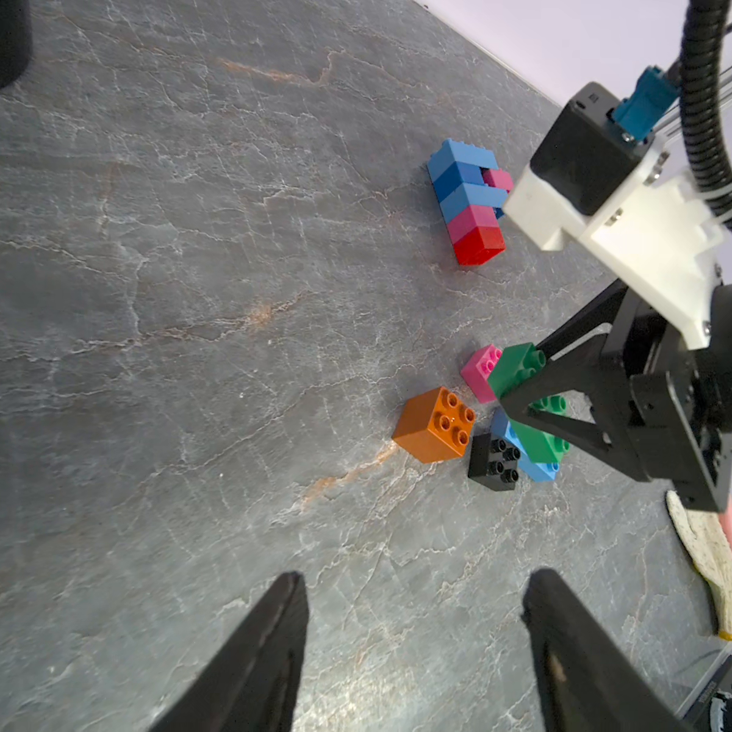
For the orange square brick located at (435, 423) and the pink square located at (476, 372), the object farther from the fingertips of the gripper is the pink square.
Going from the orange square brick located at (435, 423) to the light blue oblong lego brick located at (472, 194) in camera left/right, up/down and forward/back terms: 38 mm to the right, 171 mm up and 100 mm forward.
